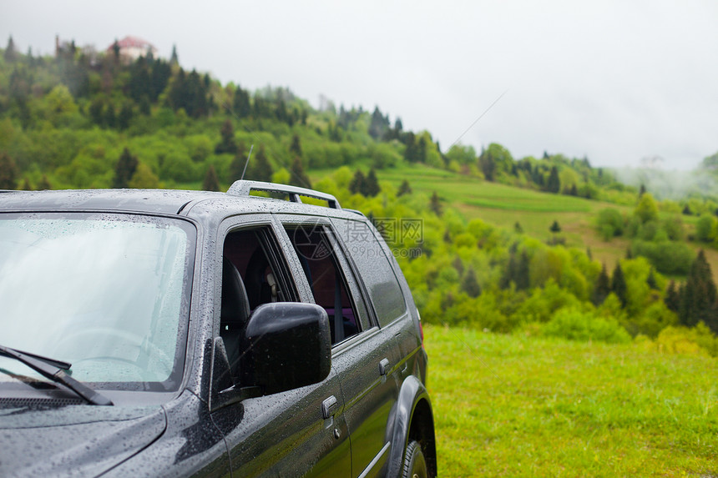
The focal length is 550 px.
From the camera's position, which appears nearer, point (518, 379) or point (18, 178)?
point (518, 379)

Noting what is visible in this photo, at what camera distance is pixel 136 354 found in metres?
1.38

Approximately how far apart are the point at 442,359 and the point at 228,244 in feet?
22.9

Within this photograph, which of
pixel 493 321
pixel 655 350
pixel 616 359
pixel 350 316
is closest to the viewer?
pixel 350 316

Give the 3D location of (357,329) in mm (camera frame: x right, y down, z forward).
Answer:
(-6, 416, 2494)

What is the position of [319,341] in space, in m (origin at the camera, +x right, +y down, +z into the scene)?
(-0.10, 0.27, 1.42)

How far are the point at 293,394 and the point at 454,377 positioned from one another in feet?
19.4

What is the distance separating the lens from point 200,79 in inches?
2879

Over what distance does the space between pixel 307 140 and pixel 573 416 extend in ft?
229

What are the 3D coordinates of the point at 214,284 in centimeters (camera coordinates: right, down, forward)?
(-40, 13, 150)

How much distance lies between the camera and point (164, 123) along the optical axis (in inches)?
2918

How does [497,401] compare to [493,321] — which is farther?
[493,321]

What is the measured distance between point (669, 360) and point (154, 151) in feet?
241

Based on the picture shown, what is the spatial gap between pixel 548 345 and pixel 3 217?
9689mm

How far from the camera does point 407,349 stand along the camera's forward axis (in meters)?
2.93

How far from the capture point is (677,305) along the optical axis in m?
72.4

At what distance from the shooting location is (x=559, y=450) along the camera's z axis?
4.49 meters

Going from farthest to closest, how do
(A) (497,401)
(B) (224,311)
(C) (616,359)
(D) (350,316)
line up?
(C) (616,359), (A) (497,401), (D) (350,316), (B) (224,311)

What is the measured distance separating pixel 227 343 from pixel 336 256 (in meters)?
0.71

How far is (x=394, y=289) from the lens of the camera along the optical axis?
3098mm

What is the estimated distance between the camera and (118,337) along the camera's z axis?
1415 mm

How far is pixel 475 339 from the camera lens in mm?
10477

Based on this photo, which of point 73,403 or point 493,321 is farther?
point 493,321
